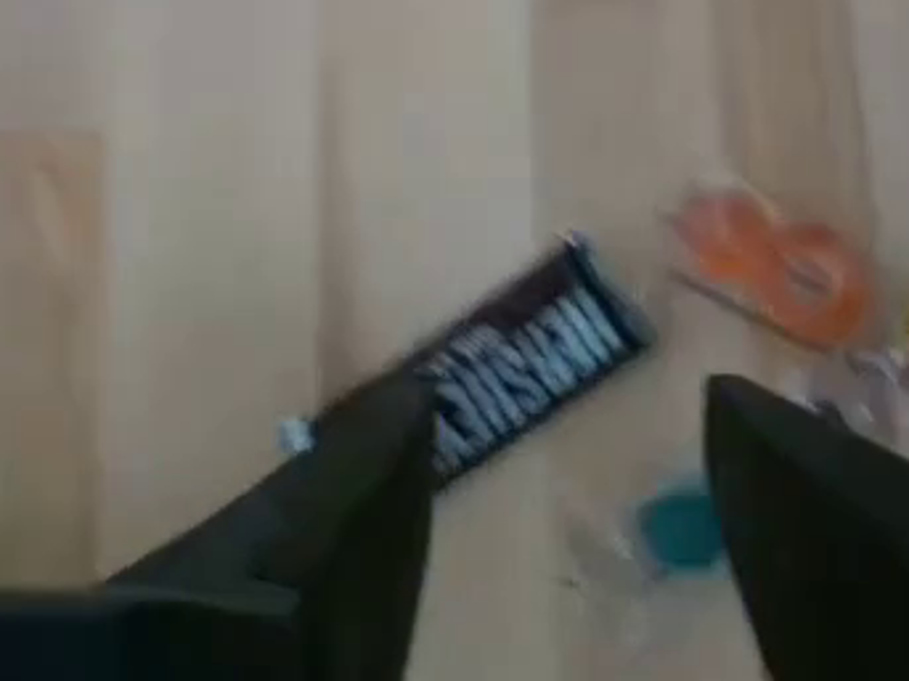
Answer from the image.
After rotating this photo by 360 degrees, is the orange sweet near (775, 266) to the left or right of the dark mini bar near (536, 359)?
right

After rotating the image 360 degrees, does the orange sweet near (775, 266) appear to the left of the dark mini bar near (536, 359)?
no

